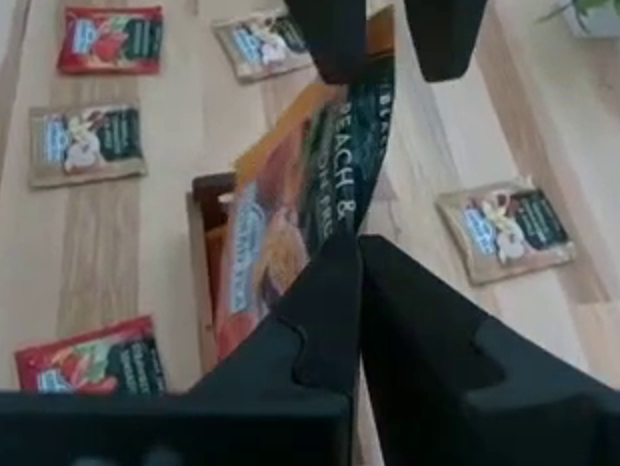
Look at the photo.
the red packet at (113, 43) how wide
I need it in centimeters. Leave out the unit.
7.4
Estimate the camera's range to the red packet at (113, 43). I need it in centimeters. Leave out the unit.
50.0
